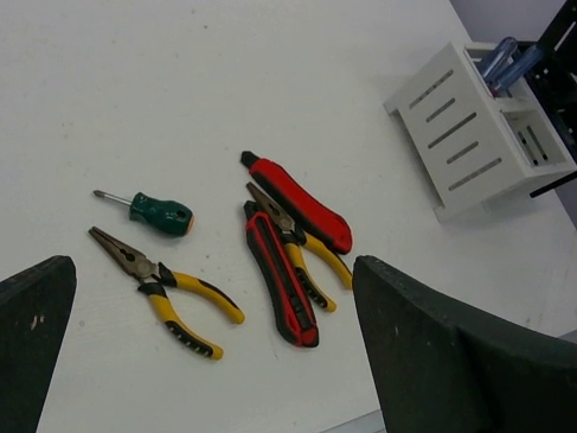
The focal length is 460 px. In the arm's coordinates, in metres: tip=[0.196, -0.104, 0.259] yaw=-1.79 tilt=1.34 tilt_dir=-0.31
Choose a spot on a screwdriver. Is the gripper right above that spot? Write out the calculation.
Screwdriver: pixel (168, 216)
Where the gripper would land: (108, 368)
Offset right in the image ≈ 0.038 m
Offset up in the image ≈ 0.132 m
Image right, in the arm's axes = (cos(yaw), sin(yaw)) = (cos(-1.79), sin(-1.79)) = (-0.217, -0.976)
Image up, in the arm's axes = (-sin(yaw), cos(yaw)) = (0.976, -0.217)
Move = offset right * image right + offset up * image up = 0.038 * (-0.217, -0.976) + 0.132 * (0.976, -0.217) = (0.121, -0.066) m
Target = tip + move = (0.196, -0.104) + (0.121, -0.066) = (0.317, -0.170) m
Length of the move = sqrt(0.121^2 + (-0.066)^2) = 0.138 m
Lined up (within 0.02 m)? 0.138 >= 0.02, so no
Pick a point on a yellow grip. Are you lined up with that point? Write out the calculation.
Yellow grip: pixel (188, 284)
Where the gripper would land: (108, 368)
Offset right in the image ≈ 0.064 m
Offset up in the image ≈ 0.076 m
Image right, in the arm's axes = (cos(yaw), sin(yaw)) = (cos(-1.79), sin(-1.79)) = (-0.217, -0.976)
Image up, in the arm's axes = (-sin(yaw), cos(yaw)) = (0.976, -0.217)
Move = offset right * image right + offset up * image up = 0.064 * (-0.217, -0.976) + 0.076 * (0.976, -0.217) = (0.060, -0.079) m
Target = tip + move = (0.196, -0.104) + (0.060, -0.079) = (0.256, -0.183) m
Length of the move = sqrt(0.060^2 + (-0.079)^2) = 0.099 m
Lined up (within 0.02 m)? 0.099 >= 0.02, so no
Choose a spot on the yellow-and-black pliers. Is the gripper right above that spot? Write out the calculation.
Yellow-and-black pliers: pixel (294, 236)
Where the gripper would land: (108, 368)
Offset right in the image ≈ 0.180 m
Offset up in the image ≈ 0.140 m
Image right, in the arm's axes = (cos(yaw), sin(yaw)) = (cos(-1.79), sin(-1.79)) = (-0.217, -0.976)
Image up, in the arm's axes = (-sin(yaw), cos(yaw)) = (0.976, -0.217)
Move = offset right * image right + offset up * image up = 0.180 * (-0.217, -0.976) + 0.140 * (0.976, -0.217) = (0.098, -0.206) m
Target = tip + move = (0.196, -0.104) + (0.098, -0.206) = (0.294, -0.310) m
Length of the move = sqrt(0.098^2 + (-0.206)^2) = 0.228 m
Lined up (within 0.02 m)? 0.228 >= 0.02, so no
